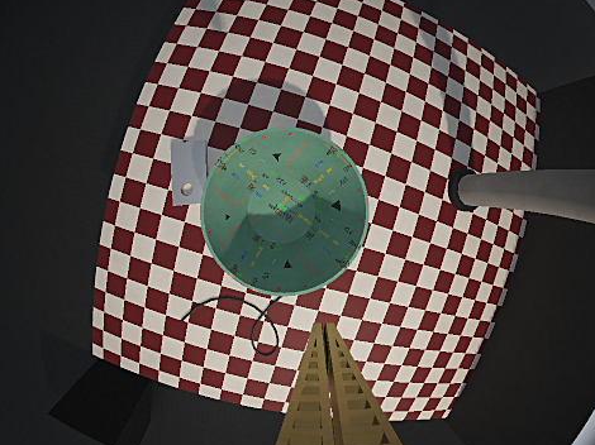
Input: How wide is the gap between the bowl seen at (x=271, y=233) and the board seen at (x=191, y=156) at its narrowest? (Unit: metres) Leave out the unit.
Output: 0.053
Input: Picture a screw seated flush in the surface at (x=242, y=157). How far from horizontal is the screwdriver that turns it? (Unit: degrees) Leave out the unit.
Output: 21
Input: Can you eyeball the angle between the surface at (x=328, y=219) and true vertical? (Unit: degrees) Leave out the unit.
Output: 26
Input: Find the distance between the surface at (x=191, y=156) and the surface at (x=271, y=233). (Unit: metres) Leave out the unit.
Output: 0.191
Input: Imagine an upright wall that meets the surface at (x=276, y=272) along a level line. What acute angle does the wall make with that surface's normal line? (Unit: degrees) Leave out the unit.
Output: 67
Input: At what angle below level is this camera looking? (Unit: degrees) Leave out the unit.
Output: 82
